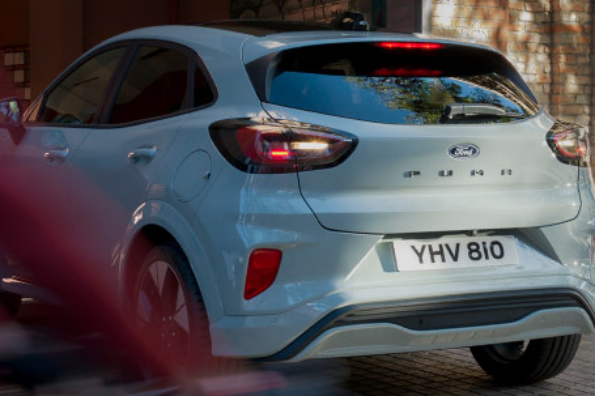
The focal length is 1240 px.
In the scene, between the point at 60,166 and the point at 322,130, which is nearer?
the point at 60,166

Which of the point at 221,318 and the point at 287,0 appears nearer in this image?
the point at 221,318

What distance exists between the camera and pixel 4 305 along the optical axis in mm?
1196

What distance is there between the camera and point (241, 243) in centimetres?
468

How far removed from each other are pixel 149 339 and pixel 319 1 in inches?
383

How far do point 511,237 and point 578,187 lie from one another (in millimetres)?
462

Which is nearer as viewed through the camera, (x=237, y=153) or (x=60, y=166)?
(x=60, y=166)

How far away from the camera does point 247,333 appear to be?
4.65 meters

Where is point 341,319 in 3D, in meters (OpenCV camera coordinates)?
(0.16, 0.46, 4.70)

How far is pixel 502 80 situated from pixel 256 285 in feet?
5.16

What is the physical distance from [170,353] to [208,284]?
11.6 feet

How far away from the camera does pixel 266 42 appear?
205 inches

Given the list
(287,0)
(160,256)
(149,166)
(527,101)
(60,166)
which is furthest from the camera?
(287,0)

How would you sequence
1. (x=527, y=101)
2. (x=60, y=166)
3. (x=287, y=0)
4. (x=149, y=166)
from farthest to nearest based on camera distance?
(x=287, y=0) → (x=527, y=101) → (x=149, y=166) → (x=60, y=166)

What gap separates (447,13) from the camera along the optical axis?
9991mm

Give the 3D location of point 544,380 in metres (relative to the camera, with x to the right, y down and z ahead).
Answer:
(1.22, 0.91, 6.31)

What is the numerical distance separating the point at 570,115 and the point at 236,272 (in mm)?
6759

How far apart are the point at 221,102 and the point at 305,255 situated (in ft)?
2.49

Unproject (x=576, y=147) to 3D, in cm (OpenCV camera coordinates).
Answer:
(119, -22, 546)

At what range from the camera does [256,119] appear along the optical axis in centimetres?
480

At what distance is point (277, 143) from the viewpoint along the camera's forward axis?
474 cm

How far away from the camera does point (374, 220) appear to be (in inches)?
190

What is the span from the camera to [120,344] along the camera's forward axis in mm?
1158
